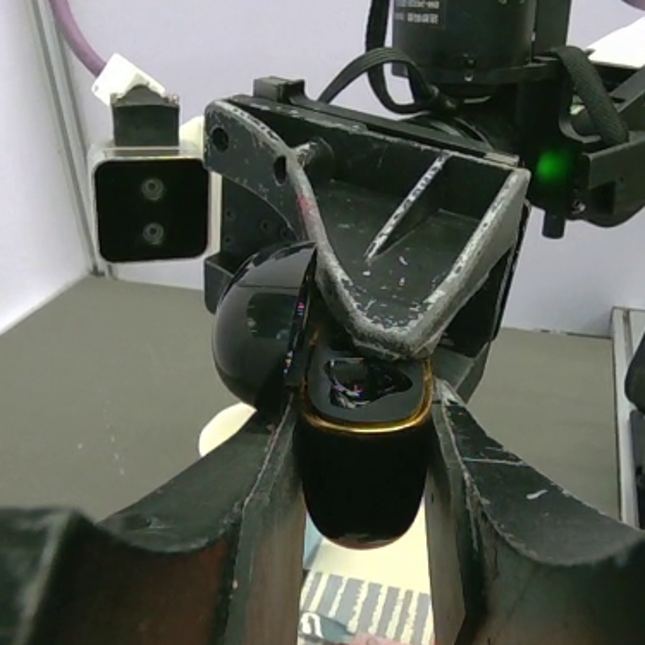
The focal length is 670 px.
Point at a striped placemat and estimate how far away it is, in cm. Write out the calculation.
Pixel: (374, 609)
Opposite edges: (363, 632), (374, 584)
Apparent size = sqrt((374 - 363)^2 + (632 - 584)^2) = 49 px
Physical size: about 3.5 cm
Depth = focal length * physical size / apparent size = 670 * 3.5 / 49 = 47.9 cm
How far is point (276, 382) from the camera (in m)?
0.124
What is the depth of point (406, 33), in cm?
25.3
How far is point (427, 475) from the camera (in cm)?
12.3
